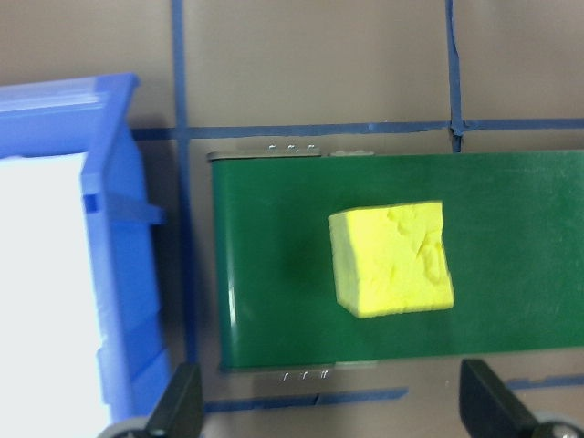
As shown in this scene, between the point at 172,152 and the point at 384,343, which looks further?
the point at 172,152

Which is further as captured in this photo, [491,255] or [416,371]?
[416,371]

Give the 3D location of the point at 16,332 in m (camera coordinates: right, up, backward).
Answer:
(-0.211, -0.086, -0.318)

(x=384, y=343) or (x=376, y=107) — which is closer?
(x=384, y=343)

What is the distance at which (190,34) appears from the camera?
1.185ft

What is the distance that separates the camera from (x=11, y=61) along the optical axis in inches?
13.88

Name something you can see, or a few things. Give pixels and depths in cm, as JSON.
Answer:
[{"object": "yellow block", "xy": [392, 258], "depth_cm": 25.5}]

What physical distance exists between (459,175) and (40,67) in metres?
0.35

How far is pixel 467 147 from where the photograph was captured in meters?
0.37

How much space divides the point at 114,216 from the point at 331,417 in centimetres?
25.2

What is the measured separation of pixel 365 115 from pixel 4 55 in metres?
0.31

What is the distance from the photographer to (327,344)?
0.968ft

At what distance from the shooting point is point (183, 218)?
360 mm

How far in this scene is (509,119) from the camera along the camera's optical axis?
375 millimetres

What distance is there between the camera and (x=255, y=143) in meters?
0.36

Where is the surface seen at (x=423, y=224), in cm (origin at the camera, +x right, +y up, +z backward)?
(7.9, -0.3, -26.2)

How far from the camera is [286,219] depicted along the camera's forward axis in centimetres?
29.5

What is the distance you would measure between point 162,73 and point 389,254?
24.6 cm
